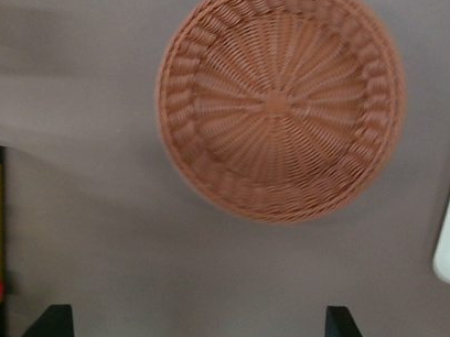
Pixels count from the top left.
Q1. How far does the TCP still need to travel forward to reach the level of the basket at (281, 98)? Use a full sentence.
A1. The remaining forward travel before the fingers are even with the basket at (281, 98) is 0.396 meters.

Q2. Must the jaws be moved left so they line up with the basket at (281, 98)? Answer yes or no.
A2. no

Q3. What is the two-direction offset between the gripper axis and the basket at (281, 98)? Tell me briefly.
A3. You'd move 0.074 meters to the right and 0.085 meters up.

